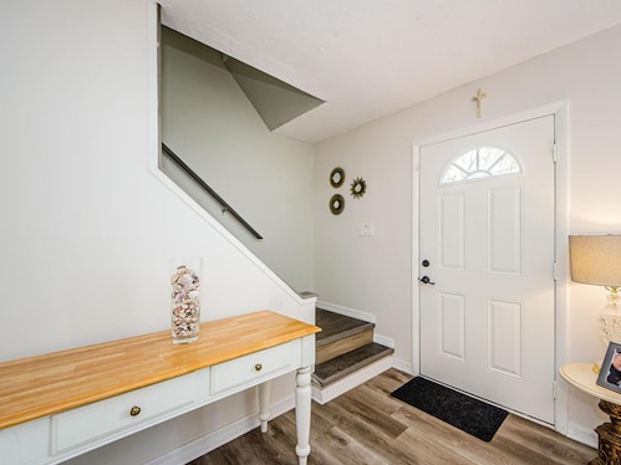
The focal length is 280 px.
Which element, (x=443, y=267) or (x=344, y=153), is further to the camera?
(x=344, y=153)

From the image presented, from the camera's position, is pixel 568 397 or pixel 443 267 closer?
pixel 568 397

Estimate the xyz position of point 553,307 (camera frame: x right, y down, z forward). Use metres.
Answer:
(1.56, 0.48, 1.75)

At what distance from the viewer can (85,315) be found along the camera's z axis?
1.27 m

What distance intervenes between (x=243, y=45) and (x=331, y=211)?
6.12 feet

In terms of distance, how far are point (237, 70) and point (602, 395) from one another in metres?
3.59

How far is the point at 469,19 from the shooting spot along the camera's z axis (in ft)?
4.96

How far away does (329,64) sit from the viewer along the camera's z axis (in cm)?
194

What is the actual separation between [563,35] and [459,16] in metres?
0.71

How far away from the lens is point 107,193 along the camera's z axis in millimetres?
1325

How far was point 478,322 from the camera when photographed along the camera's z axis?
6.83ft

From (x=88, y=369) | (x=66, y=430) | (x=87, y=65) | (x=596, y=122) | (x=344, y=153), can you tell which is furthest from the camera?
(x=344, y=153)

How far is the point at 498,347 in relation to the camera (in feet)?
6.51

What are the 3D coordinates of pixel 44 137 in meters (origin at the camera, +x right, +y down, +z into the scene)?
(-1.12, -0.40, 1.19)

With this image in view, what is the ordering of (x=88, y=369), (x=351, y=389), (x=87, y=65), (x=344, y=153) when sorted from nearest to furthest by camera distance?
(x=88, y=369) → (x=87, y=65) → (x=351, y=389) → (x=344, y=153)

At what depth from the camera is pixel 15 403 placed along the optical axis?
817mm

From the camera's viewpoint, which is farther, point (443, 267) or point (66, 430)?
point (443, 267)

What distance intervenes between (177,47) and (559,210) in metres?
3.31

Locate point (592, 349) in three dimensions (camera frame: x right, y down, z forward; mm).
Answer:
(1664, 692, 1602)

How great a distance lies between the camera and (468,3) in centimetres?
141

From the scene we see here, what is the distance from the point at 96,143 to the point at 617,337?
2.76 m

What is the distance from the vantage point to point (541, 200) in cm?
179

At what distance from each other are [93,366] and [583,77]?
2.90 meters
